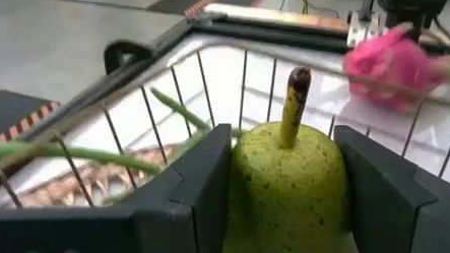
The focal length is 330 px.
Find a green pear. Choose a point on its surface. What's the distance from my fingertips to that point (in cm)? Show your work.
Where the fingertips would meet: at (284, 139), depth ≈ 11.0 cm
Green pear: at (287, 184), depth ≈ 8.7 cm
Forward = object depth − fingertip depth = 8.7 − 11.0 = -2.3 cm
Right of the fingertips ≈ -0.1 cm
Down from the fingertips ≈ 0.8 cm
Total distance = √(forward² + right² + down²) = √((-2.3)² + (-0.1)² + 0.8²) = 2.4 cm
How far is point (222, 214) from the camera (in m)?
0.09
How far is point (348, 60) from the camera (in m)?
0.40
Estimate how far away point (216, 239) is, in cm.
8.5
